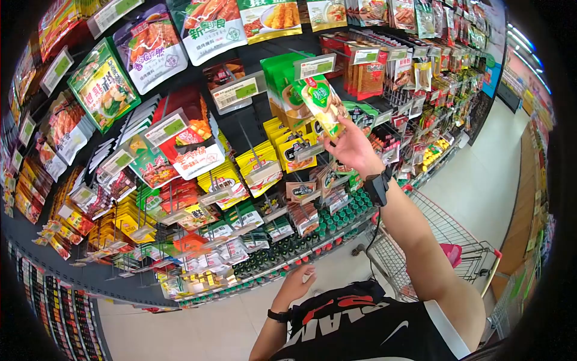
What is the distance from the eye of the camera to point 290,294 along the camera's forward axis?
0.436 metres

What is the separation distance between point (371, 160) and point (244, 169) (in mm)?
353

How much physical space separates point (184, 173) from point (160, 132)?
0.162 meters

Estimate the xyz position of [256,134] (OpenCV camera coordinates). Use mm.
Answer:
(-100, -170, 815)

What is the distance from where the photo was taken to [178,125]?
0.300m

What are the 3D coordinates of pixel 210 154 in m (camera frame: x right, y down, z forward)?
(-0.169, -0.045, 0.433)

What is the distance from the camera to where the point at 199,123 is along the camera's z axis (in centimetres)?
37.7

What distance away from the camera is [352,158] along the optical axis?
1.264 feet

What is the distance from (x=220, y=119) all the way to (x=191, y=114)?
1.004ft

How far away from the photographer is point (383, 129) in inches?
33.33

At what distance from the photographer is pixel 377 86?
1.715 feet

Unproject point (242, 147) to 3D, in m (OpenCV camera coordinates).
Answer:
(-0.155, -0.108, 0.785)

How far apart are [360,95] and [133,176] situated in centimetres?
81.9

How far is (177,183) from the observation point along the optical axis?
558 mm

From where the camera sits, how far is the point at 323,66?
1.090ft

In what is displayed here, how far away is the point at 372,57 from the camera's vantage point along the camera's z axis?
0.347 meters
